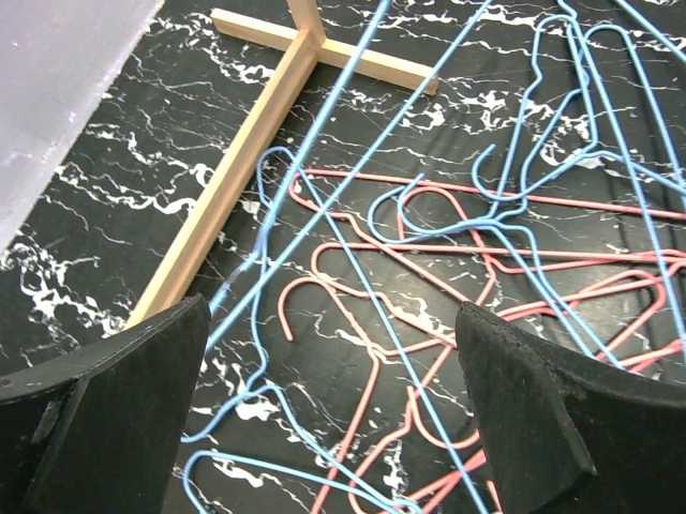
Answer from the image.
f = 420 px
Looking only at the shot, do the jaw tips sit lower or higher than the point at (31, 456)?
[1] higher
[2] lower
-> 1
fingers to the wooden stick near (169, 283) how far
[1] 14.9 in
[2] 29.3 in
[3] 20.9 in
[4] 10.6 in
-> 4
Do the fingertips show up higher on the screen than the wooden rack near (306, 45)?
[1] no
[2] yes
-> 1
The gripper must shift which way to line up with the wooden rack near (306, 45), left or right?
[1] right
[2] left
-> 2
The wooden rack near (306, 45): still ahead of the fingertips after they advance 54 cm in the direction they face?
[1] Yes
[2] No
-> 2
